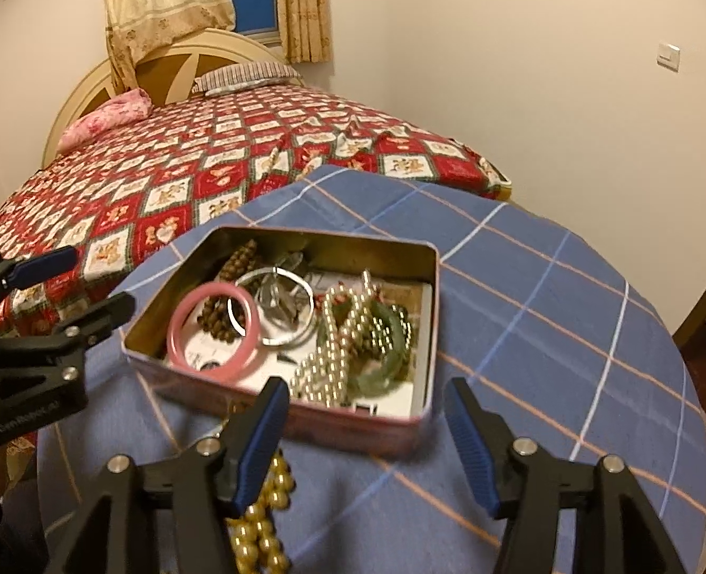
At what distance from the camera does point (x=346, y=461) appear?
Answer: Estimated at 6.5in.
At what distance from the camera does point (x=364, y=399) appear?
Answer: Estimated at 7.6in.
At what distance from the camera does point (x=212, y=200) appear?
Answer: Estimated at 16.4in.
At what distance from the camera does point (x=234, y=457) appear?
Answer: Estimated at 2.7in.
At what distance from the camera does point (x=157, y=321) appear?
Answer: Estimated at 8.3in.
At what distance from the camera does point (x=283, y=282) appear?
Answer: Estimated at 9.6in.
